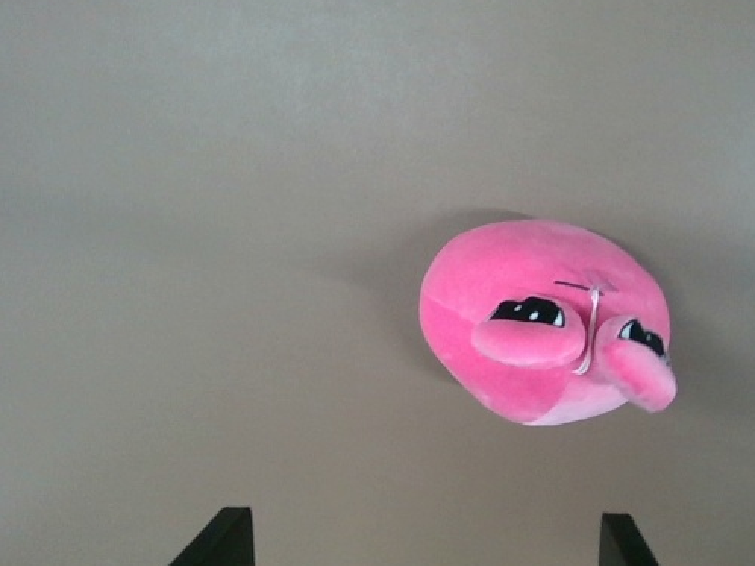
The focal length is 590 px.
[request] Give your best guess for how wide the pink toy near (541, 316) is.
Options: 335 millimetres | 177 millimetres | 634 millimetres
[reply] 177 millimetres
